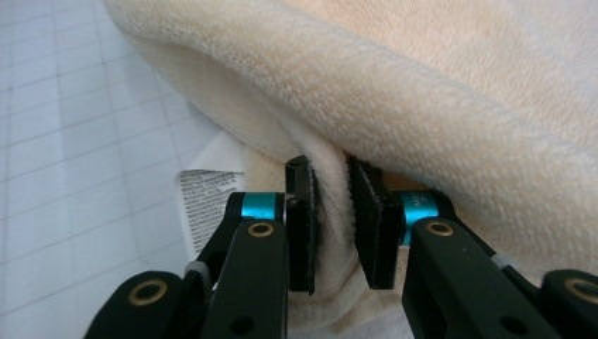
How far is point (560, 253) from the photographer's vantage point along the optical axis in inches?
3.08

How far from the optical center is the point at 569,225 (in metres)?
0.074

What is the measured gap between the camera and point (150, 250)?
0.118m

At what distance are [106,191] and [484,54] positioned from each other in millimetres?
208

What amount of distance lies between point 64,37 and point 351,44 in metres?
0.191

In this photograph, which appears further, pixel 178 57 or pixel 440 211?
pixel 178 57

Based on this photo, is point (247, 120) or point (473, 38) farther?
point (473, 38)

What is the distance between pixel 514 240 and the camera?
83 millimetres

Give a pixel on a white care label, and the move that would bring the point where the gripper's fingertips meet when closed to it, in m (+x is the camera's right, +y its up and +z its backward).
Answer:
[209, 197], offset (-0.046, -0.005, -0.015)

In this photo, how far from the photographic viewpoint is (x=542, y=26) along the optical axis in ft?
0.611

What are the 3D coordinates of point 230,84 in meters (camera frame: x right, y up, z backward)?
(-0.025, 0.031, -0.113)

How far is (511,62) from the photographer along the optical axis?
170 mm

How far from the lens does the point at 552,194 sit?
74 mm

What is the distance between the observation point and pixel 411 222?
0.077 metres

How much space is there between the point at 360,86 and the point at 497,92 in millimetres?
119

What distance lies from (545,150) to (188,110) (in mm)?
143

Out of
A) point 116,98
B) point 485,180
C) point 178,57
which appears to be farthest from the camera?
point 116,98

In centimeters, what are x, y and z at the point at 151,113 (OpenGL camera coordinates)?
(-7.4, 2.8, -15.3)
